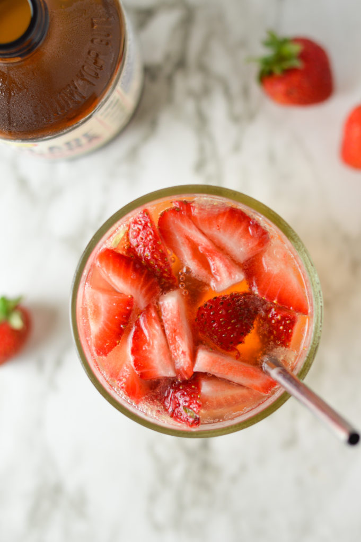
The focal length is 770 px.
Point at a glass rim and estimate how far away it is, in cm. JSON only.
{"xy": [274, 221], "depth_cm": 25.9}
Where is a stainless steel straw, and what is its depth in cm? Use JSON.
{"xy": [310, 400], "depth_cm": 21.8}
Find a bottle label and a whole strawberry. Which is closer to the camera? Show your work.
Bottle label: pixel (100, 116), depth: about 26.9 cm
Whole strawberry: pixel (295, 71), depth: about 29.8 cm
Comparison: 26.9 < 29.8
Answer: bottle label
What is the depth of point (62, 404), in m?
0.312
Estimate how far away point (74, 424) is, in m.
0.312
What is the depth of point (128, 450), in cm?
31.2
